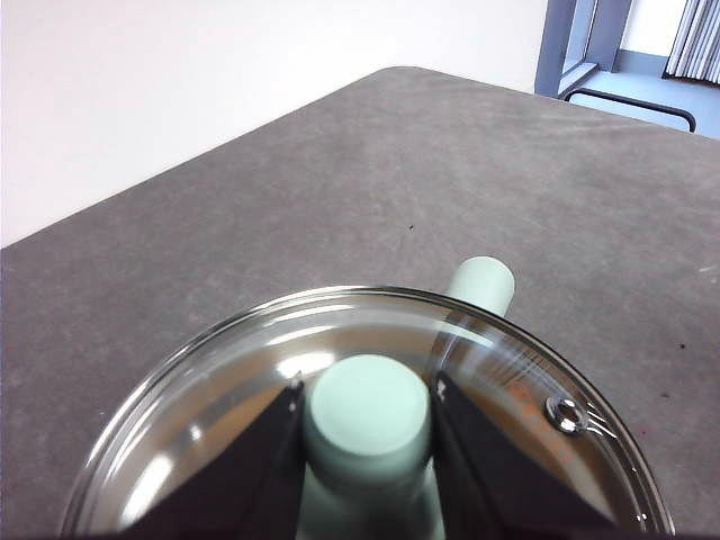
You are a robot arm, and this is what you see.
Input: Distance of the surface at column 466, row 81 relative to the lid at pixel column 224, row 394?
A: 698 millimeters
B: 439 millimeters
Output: A: 698 millimeters
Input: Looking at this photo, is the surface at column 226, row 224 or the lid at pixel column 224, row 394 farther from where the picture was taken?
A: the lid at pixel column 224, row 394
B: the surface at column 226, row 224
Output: B: the surface at column 226, row 224
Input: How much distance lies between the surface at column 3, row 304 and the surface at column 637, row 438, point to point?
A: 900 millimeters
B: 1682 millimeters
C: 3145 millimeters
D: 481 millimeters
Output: D: 481 millimeters
